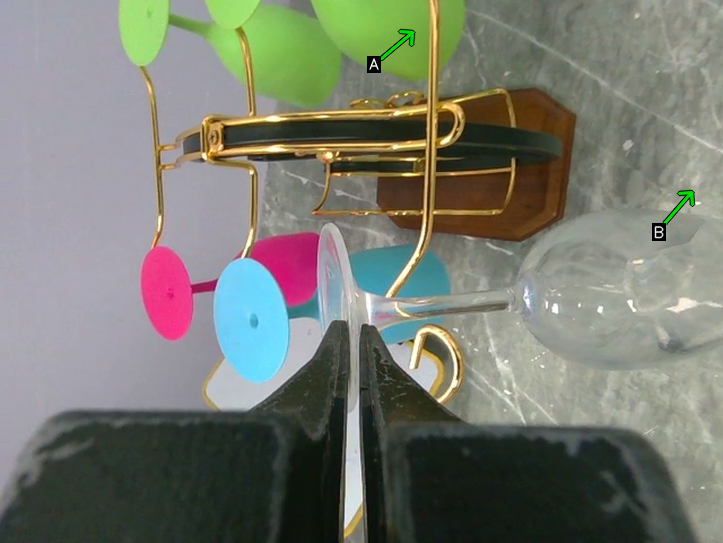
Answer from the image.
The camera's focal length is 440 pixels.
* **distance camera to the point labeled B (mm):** 331
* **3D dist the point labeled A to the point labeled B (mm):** 240
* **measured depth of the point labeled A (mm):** 301
